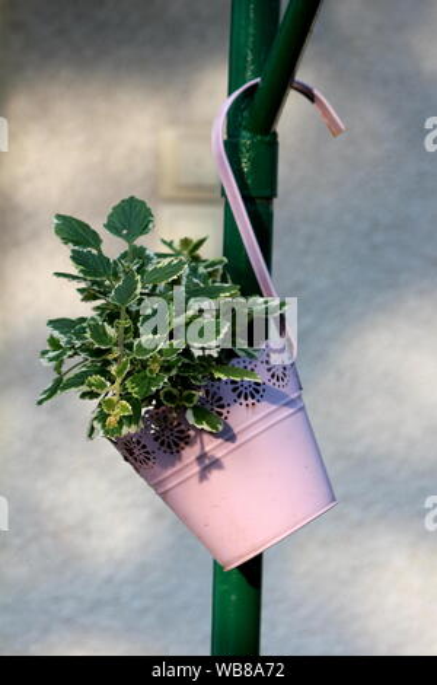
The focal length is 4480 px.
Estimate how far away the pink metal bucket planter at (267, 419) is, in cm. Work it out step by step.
Edge pixels: (230, 95), (305, 525)
Actual size ≈ 34.7 cm
Size in pixels = sqrt((305 - 230)^2 + (525 - 95)^2) = 436 px
Depth = focal length * actual size / size in pixels = 4480 * 34.7 / 436 = 356.6 cm
